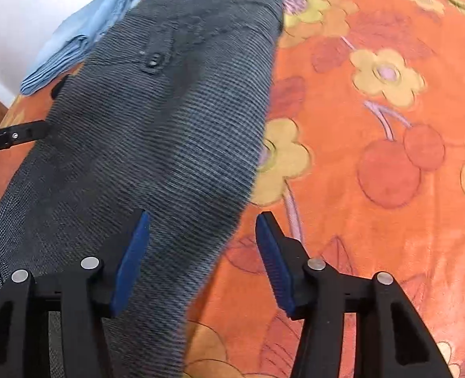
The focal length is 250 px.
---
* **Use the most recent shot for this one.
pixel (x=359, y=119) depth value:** 15 cm.
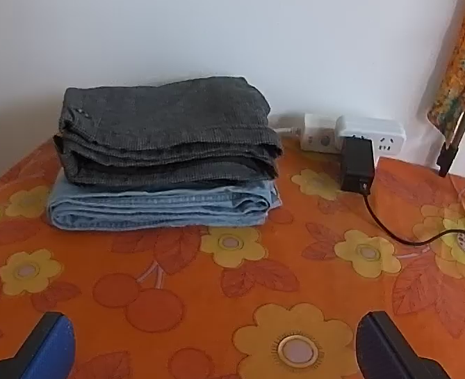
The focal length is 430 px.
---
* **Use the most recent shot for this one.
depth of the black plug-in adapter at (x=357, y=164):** 51 cm.
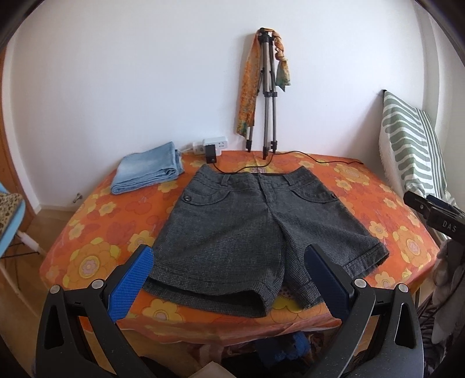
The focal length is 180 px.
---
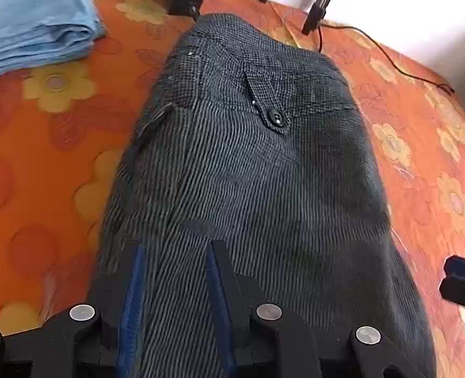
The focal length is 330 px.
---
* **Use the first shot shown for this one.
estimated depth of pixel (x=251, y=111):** 15 cm.
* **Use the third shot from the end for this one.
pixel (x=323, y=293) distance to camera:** 38 cm.
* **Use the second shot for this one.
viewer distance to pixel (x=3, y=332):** 31 cm.
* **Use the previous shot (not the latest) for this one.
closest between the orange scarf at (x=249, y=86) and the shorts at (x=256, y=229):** The shorts.
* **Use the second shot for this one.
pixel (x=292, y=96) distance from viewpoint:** 61 cm.
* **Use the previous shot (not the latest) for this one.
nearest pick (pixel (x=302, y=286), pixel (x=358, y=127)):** Pixel (x=302, y=286).
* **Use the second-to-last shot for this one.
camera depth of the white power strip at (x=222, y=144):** 66 cm.
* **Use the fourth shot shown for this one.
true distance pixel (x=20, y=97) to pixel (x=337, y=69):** 32 cm.
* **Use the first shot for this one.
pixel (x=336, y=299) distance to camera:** 7 cm.
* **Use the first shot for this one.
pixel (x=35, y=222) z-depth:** 17 cm.
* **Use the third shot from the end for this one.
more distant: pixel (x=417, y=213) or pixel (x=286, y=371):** Pixel (x=417, y=213).
